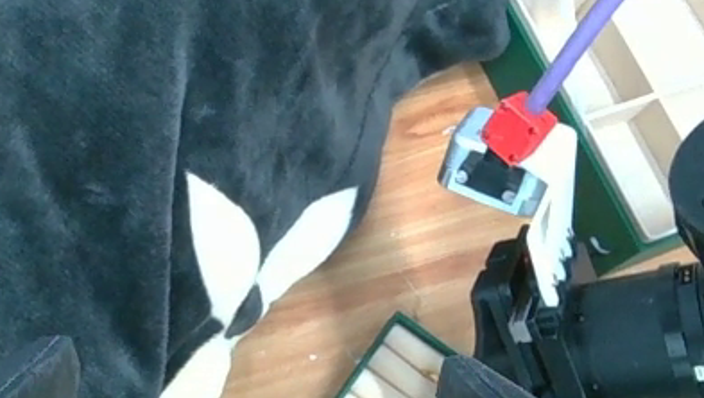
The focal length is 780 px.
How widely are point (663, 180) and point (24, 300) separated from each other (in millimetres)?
401

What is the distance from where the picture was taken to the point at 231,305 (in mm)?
334

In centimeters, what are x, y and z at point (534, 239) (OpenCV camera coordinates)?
(6.9, 1.6, 31.0)

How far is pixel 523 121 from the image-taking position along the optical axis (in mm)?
286

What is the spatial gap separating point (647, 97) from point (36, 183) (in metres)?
0.372

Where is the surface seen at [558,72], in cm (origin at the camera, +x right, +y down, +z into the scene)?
(7.0, -4.3, 28.4)

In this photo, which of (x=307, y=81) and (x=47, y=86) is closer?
(x=47, y=86)

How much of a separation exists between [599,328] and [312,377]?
176mm

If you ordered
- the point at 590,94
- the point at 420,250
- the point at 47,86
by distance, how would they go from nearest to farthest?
the point at 47,86 < the point at 420,250 < the point at 590,94

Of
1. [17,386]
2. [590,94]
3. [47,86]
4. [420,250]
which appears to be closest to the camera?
[17,386]

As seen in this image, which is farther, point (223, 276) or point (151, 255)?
point (223, 276)

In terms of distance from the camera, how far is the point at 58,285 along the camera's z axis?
0.833 ft

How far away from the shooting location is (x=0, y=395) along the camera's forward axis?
103 millimetres

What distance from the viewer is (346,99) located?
1.268 ft

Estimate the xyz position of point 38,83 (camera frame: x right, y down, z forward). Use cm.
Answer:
(-10.8, -4.0, 25.9)

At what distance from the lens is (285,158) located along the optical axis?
348mm

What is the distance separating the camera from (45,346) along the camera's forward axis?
0.132 m

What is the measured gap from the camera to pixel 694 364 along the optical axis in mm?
298

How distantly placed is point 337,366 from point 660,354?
0.615ft

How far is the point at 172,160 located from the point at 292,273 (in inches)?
4.70

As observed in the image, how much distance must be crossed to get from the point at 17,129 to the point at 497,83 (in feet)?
1.092

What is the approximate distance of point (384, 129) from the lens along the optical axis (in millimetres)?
439

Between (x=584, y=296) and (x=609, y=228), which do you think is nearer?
(x=584, y=296)
